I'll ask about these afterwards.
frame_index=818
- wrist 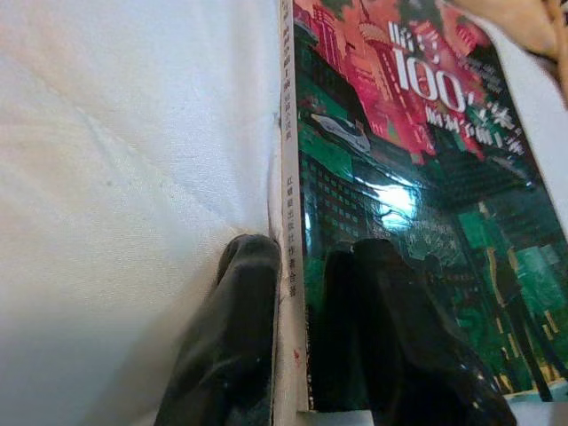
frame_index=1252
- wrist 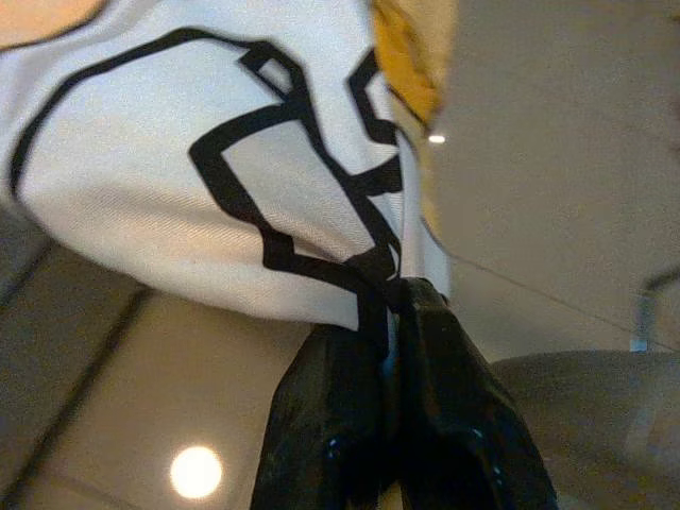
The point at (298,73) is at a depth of 10.6 cm.
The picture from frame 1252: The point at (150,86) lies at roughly 9.5 cm from the camera.
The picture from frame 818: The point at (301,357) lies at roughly 8.9 cm from the camera.
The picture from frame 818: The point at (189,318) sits 8.7 cm from the camera.
